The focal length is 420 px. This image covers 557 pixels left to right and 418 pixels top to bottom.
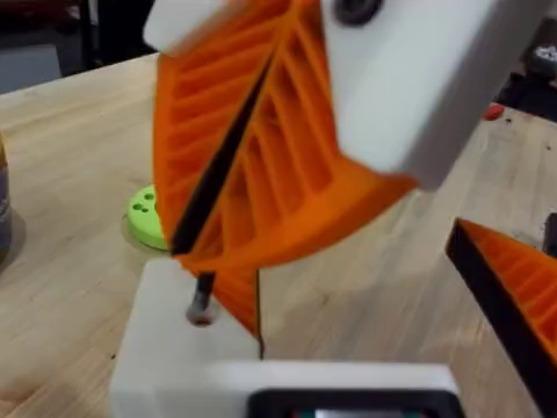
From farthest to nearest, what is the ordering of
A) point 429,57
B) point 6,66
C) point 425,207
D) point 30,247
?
point 6,66 > point 425,207 > point 30,247 > point 429,57

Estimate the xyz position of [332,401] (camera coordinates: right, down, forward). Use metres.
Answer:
(0.010, 0.036, 0.080)

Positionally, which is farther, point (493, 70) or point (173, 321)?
point (173, 321)

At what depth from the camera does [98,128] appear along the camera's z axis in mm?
547

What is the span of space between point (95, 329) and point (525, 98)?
5.215 feet

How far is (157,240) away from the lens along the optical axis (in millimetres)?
382

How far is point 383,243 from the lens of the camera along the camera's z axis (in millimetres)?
460

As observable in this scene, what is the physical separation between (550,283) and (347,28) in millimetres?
95

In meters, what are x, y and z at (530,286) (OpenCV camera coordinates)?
(0.076, 0.023, 0.131)

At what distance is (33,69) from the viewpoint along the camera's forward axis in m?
1.453

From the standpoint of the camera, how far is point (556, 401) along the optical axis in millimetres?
129

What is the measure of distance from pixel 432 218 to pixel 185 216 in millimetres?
436

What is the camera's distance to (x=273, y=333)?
1.117 feet

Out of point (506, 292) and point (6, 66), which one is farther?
point (6, 66)

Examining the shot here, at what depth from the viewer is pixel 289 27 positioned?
115 millimetres

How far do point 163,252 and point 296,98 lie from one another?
0.992 feet

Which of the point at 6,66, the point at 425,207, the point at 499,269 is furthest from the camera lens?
the point at 6,66

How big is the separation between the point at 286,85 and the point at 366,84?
0.030 m

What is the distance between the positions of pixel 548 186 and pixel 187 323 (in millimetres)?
666

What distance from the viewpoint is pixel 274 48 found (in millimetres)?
119

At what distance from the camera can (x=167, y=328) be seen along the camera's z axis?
118 mm

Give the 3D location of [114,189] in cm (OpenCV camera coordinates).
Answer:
(-17.9, -2.1, 45.1)

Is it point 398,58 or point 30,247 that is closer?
point 398,58
